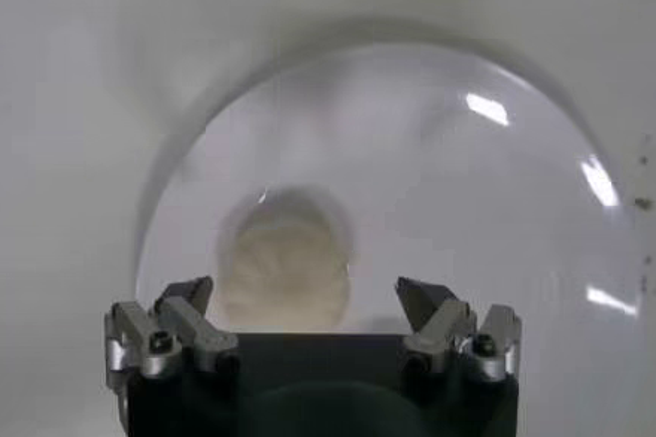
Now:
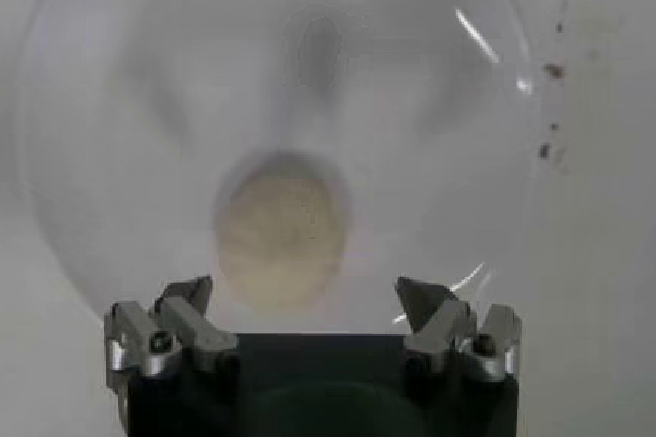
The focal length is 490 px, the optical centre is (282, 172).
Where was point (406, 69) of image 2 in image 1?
[496, 220]
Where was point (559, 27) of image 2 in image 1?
[644, 159]
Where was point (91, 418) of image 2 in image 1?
out of view
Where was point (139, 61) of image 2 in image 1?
[242, 242]
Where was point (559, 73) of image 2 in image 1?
[647, 207]
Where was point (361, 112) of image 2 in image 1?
[456, 266]
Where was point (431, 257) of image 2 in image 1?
[537, 401]
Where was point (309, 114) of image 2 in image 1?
[406, 273]
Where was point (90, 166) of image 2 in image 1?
hidden
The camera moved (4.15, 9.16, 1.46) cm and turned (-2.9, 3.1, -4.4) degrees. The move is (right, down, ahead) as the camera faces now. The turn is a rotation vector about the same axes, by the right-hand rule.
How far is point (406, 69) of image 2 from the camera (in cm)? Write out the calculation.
Same point in image 1: (496, 220)
Lens distortion: small
Corrected for the turn = (496, 220) rotated by (2.9, -3.1, 4.4) degrees = (461, 209)
Parallax in y = 209 − 69 = 140 px
Pixels from centre = 209 − 172 = 37 px
Depth = (focal length × move down − pixels from centre × move ahead) ÷ parallax = (490 × 9.16 − 37 × 1.46) ÷ 140 = (4488.4 − 54.02) ÷ 140 = 4434.38 ÷ 140 = 31.7 cm
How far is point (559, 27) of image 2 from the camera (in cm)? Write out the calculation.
Same point in image 1: (644, 159)
Lens distortion: small
Corrected for the turn = (644, 159) rotated by (2.9, -3.1, 4.4) degrees = (606, 161)
Parallax in y = 161 − 27 = 134 px
Pixels from centre = 161 − 172 = -11 px
Depth = (focal length × move down − pixels from centre × move ahead) ÷ parallax = (490 × 9.16 − (-11) × 1.46) ÷ 134 = (4488.4 − (-16.06)) ÷ 134 = 4504.46 ÷ 134 = 33.6 cm
